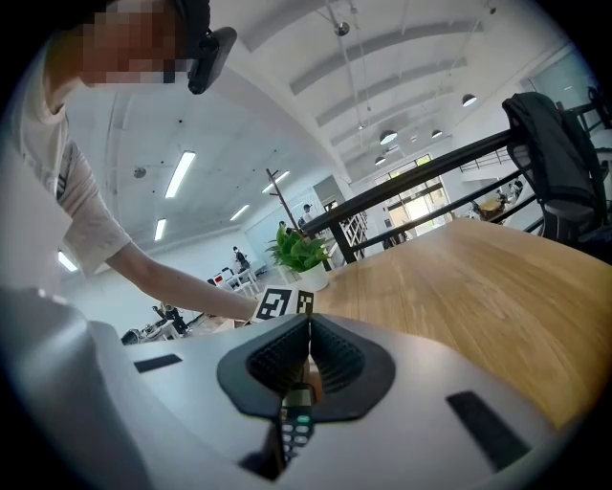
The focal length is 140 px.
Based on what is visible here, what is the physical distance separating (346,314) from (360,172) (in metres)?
7.17

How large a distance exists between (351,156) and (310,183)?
8.178 ft

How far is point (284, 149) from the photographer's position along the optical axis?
4245mm

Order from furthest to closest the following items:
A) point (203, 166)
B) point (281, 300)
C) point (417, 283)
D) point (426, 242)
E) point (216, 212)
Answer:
point (216, 212), point (203, 166), point (426, 242), point (417, 283), point (281, 300)

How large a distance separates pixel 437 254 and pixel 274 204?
613.6cm

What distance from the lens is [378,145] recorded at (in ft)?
17.86

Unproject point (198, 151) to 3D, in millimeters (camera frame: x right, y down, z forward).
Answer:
(-2475, -2049, 2440)

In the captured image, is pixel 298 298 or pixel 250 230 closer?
pixel 298 298

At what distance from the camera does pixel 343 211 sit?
71.1 cm

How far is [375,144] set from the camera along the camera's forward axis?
545.3cm

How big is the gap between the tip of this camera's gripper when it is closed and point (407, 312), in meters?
0.26

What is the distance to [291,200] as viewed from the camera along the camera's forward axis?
5736 mm

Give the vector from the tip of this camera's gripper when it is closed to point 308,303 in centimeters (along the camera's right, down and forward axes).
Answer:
(0.5, 4.7, 12.4)

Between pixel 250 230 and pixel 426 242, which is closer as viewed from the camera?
pixel 426 242

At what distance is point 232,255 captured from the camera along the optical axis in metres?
6.12

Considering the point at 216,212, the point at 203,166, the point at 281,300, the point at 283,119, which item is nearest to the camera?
the point at 281,300

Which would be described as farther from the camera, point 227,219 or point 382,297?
point 227,219

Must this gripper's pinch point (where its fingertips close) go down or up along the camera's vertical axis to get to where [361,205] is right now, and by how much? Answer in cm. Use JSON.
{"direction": "up", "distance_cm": 24.0}

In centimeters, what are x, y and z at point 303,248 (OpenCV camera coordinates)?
(-2.1, 1.8, 52.9)

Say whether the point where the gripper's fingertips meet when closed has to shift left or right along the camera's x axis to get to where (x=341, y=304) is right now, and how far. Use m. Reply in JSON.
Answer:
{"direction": "right", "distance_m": 0.098}

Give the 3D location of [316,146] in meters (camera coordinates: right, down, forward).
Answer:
(0.111, -1.637, 2.190)

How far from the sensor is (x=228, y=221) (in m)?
6.06

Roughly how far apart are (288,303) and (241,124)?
3.79m

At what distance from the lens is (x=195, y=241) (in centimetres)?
500.7

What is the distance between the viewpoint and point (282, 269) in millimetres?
2121

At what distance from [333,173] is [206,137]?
4123mm

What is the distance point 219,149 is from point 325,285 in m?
3.99
